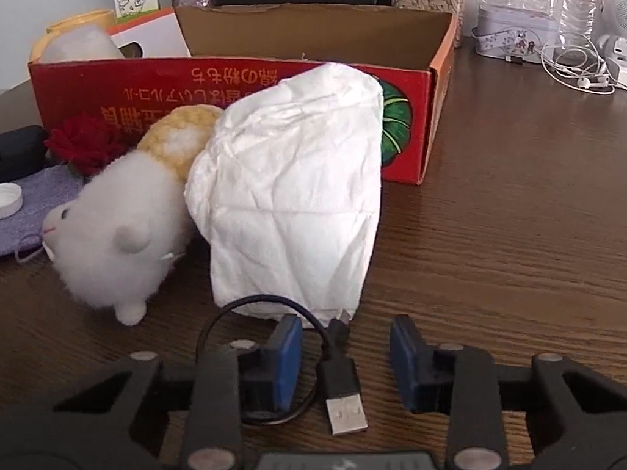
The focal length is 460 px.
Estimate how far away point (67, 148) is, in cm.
24.8
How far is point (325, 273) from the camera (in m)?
0.176
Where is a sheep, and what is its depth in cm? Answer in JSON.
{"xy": [120, 231], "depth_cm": 15.6}
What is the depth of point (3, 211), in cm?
22.2
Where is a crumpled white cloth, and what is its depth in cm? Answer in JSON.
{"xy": [297, 195], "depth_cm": 17.9}
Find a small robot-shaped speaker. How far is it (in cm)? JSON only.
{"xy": [623, 17], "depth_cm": 51.1}
